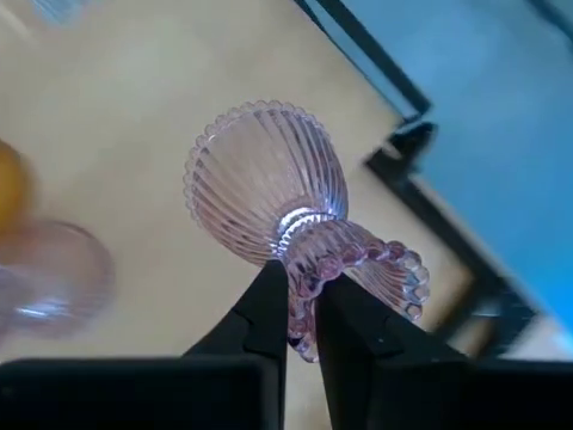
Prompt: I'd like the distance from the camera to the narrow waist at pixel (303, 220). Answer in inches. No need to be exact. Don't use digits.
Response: Five inches

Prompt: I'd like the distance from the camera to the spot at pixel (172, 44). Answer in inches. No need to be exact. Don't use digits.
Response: Ten inches

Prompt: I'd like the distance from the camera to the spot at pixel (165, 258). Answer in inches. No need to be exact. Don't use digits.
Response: Ten inches

